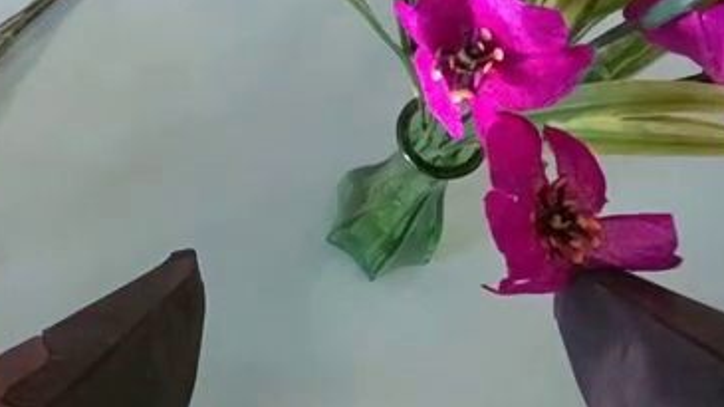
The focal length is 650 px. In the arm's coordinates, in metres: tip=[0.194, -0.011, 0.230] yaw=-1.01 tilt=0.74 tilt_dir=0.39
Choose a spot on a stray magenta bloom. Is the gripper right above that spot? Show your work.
Stray magenta bloom: at (552, 233)
Going straight down, the gripper lands at: (278, 375)
Error right in the image ≈ 0.022 m
Error up in the image ≈ 0.005 m
Image right, in the arm's axes = (cos(yaw), sin(yaw)) = (cos(-1.01), sin(-1.01)) = (0.532, -0.847)
Image up, in the arm's axes = (-sin(yaw), cos(yaw)) = (0.847, 0.532)
Move = error right · image right + error up · image up = 0.022 · (0.532, -0.847) + 0.005 · (0.847, 0.532) = (0.016, -0.016) m
Target = tip + move = (0.194, -0.011) + (0.016, -0.016) = (0.210, -0.027) m
Distance to move = √(0.016² + (-0.016)²) = 0.023 m
Lined up (within 0.02 m)? 0.023 ≥ 0.02, so no
